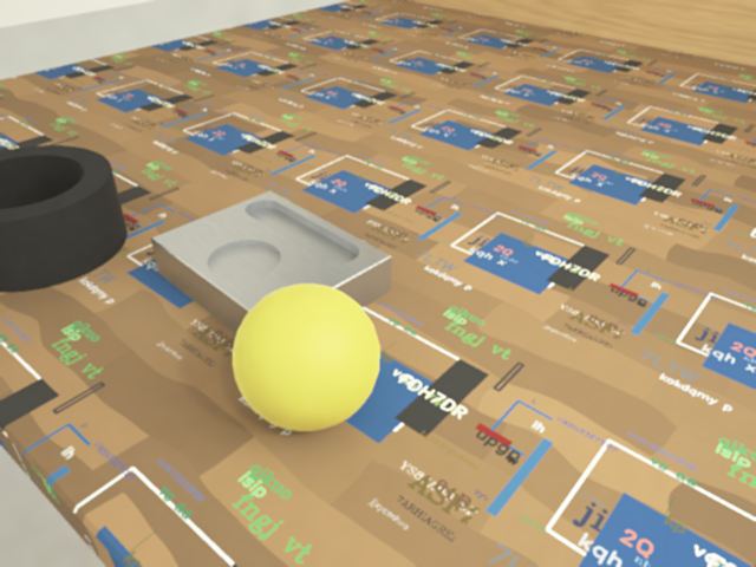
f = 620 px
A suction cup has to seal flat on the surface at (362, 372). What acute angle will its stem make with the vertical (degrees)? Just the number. 76
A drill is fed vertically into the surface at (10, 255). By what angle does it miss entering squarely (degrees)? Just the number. 90
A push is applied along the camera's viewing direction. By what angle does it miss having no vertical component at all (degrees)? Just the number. 36
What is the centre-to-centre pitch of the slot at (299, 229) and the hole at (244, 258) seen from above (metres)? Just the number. 0.04
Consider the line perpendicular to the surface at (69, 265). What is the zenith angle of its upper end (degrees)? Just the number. 90
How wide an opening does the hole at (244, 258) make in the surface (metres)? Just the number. 0.04
